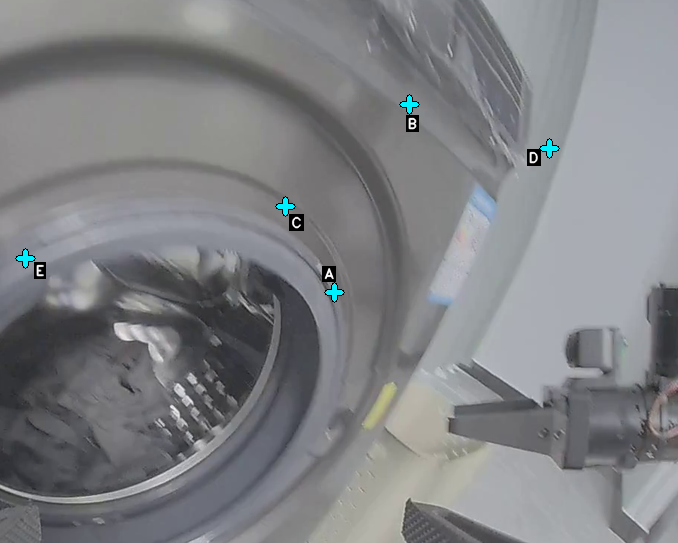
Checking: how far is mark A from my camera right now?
27.9 cm

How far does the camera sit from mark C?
21.9 cm

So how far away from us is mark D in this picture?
207.0 cm

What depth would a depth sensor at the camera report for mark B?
24.3 cm

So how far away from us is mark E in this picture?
12.3 cm

